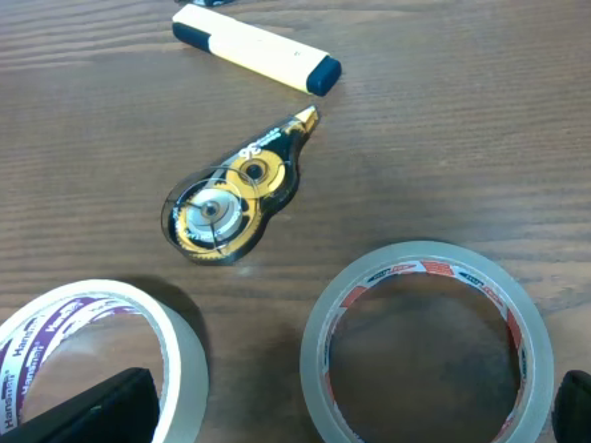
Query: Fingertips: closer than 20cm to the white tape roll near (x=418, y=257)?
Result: Yes.
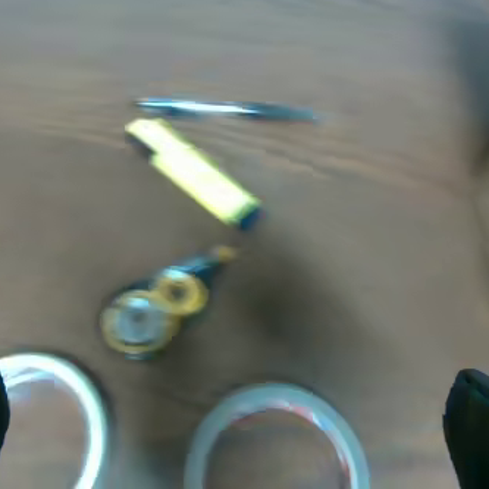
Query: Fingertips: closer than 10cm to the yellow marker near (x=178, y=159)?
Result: No.
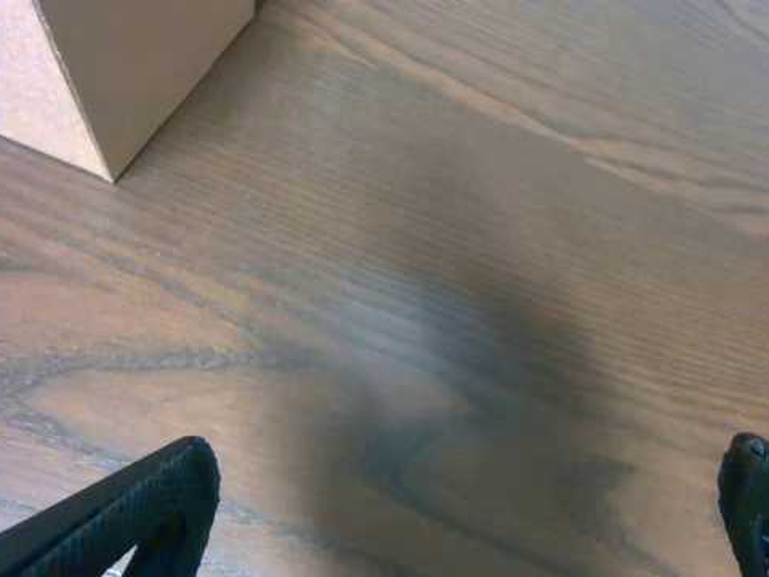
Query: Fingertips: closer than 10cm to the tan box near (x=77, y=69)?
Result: No.
